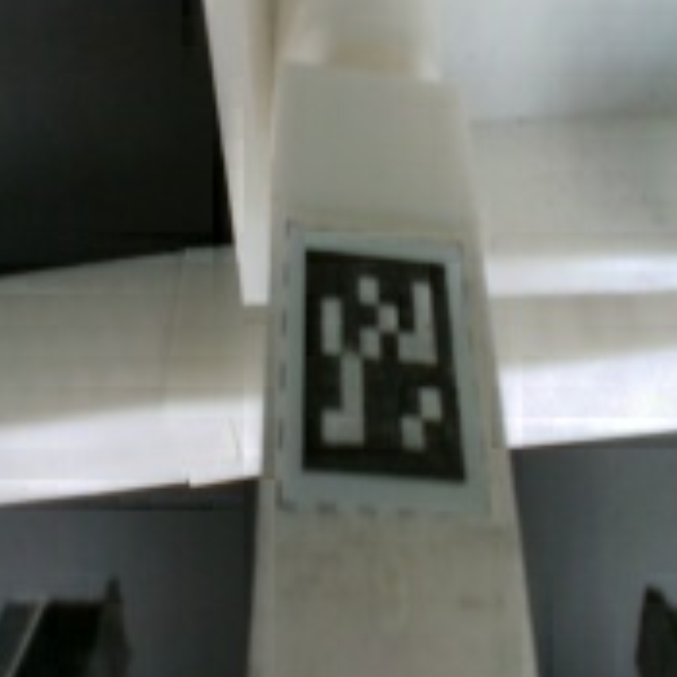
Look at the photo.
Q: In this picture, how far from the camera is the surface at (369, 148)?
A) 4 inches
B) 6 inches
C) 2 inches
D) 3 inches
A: A
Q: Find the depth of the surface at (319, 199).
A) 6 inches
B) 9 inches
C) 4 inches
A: C
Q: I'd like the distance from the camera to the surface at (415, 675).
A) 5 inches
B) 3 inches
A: B
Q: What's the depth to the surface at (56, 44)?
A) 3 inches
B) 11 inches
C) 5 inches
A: C
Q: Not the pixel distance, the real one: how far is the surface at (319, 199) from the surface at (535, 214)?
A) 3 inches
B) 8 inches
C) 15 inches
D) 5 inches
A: A
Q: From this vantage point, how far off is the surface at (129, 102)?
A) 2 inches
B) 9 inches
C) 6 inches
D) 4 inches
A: C
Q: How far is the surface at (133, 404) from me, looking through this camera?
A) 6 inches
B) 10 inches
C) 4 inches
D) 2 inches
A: A
